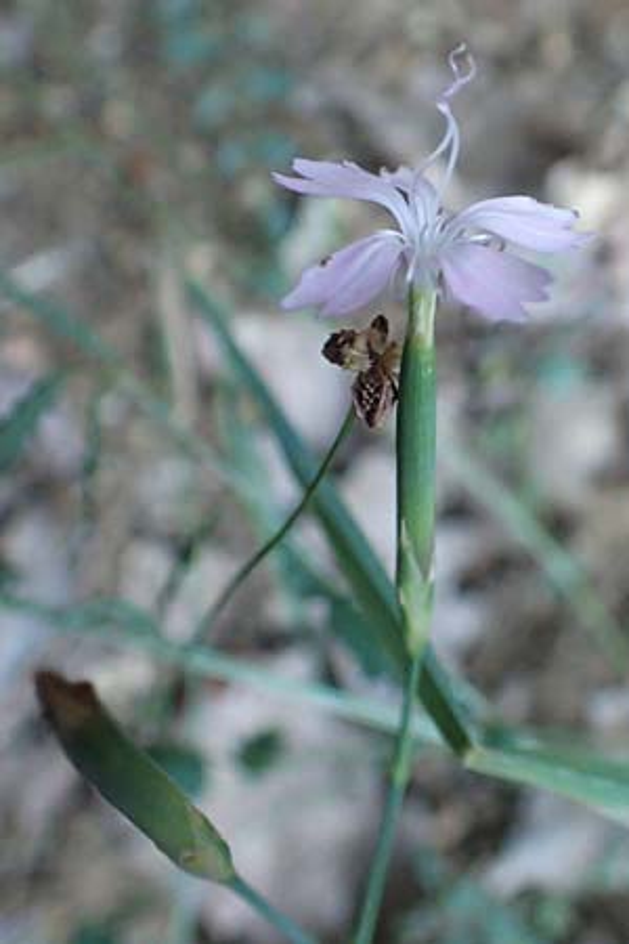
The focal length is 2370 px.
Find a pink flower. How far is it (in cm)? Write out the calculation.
Position in the image: (432, 236)
Edges: (277, 181), (583, 240)
Size in pixels = √((583 − 277)² + (240 − 181)²) = 312 px
Real size ≈ 2.3 cm
Distance from the camera = focal length × real size ÷ size in pixels = 2370 × 2.3 ÷ 312 = 17.5 cm
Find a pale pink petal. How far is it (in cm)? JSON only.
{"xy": [344, 185], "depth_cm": 17.4}
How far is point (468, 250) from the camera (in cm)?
17.7
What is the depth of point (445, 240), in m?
0.180
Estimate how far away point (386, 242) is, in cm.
17.9
